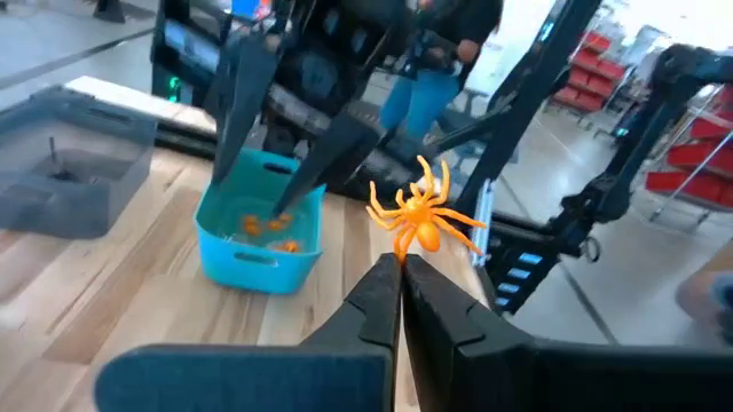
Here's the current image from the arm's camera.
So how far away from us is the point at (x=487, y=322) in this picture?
Approximately 0.067 m
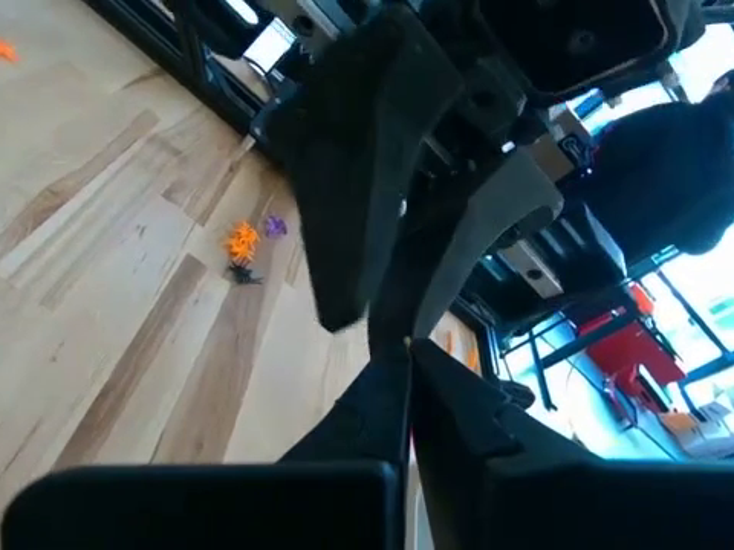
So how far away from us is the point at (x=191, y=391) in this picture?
Approximately 0.334 m
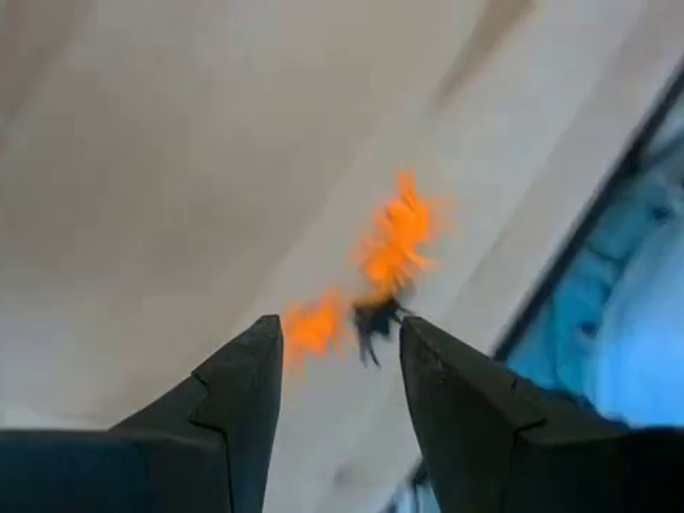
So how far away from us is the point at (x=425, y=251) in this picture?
Approximately 0.179 m
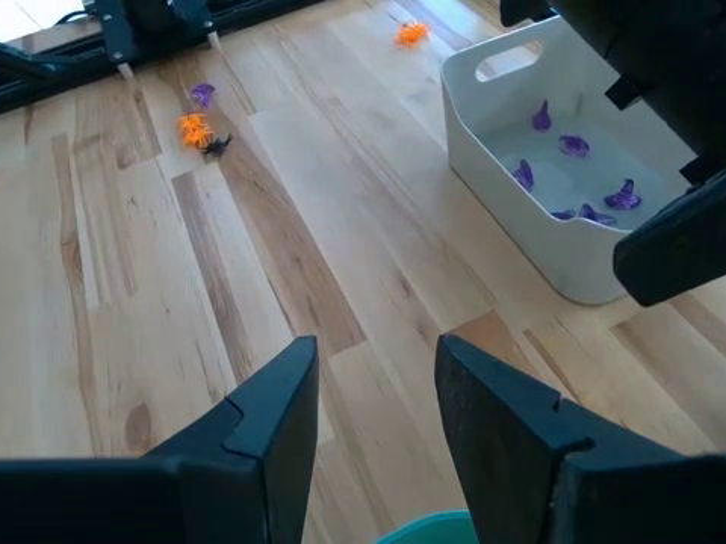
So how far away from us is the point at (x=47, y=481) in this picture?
Approximately 0.033 m
